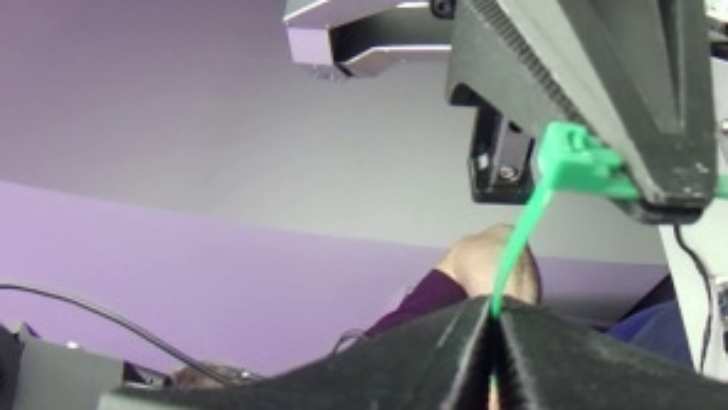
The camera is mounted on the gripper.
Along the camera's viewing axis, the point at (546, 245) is 1.49 m out.
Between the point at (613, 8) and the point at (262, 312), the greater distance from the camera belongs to the point at (262, 312).
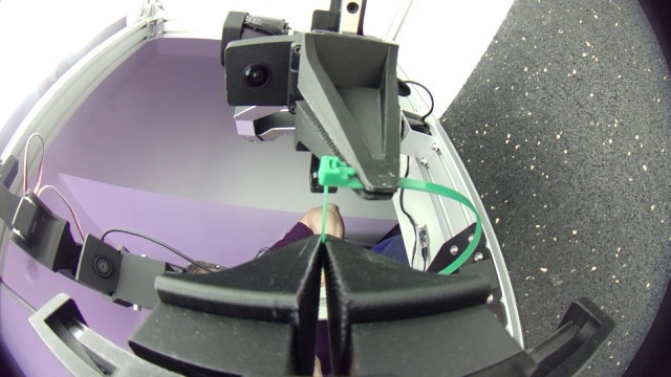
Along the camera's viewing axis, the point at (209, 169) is 1.40 m out.
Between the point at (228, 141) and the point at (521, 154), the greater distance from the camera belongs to the point at (228, 141).
